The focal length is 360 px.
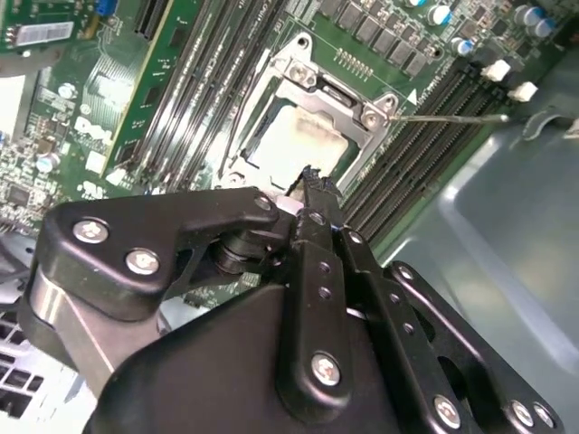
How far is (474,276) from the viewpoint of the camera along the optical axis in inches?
6.95

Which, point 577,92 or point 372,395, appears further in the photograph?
point 577,92

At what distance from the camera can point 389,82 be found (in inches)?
7.43

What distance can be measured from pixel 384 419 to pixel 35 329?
73mm

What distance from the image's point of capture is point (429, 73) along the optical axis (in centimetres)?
18.7

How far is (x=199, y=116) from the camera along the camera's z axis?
0.193 metres

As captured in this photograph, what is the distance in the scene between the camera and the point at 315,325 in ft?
0.234

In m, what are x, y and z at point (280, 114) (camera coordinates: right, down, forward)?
(-0.004, -0.053, 0.188)

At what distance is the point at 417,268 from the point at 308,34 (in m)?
0.143

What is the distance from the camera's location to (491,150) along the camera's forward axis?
0.206m

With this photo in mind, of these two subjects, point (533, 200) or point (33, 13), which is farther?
point (533, 200)

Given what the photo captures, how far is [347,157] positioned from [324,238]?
10.3 centimetres

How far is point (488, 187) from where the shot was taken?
0.651 ft

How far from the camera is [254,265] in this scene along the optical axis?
0.363 feet

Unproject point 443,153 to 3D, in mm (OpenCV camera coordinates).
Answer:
(91, -36, 209)

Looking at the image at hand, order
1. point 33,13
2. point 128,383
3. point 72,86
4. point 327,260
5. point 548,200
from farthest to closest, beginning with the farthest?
point 72,86 > point 548,200 > point 33,13 > point 327,260 > point 128,383

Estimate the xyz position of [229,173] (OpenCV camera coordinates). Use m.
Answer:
(-0.034, -0.024, 0.208)

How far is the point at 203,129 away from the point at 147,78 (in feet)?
0.144

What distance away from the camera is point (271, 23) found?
17.2 centimetres

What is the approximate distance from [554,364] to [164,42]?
0.648ft

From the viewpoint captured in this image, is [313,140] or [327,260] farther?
[313,140]

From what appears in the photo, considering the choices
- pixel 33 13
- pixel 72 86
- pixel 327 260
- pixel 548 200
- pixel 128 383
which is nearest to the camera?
pixel 128 383
